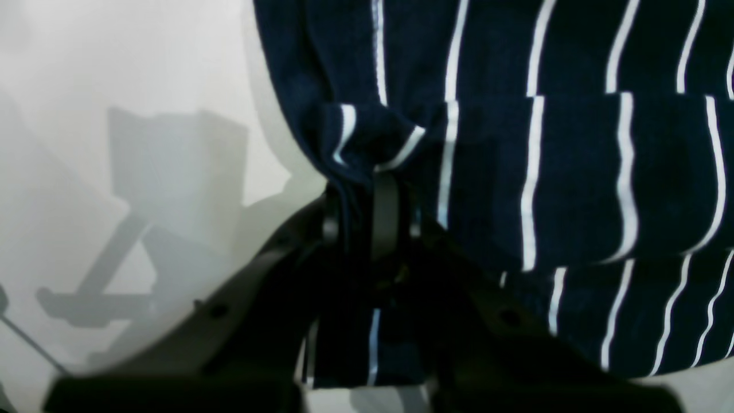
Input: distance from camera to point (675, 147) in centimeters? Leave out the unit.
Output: 13.8
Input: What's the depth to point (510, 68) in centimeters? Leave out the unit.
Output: 12.5
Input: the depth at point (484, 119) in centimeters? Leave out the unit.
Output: 12.5
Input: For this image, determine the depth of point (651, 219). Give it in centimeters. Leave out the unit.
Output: 14.2
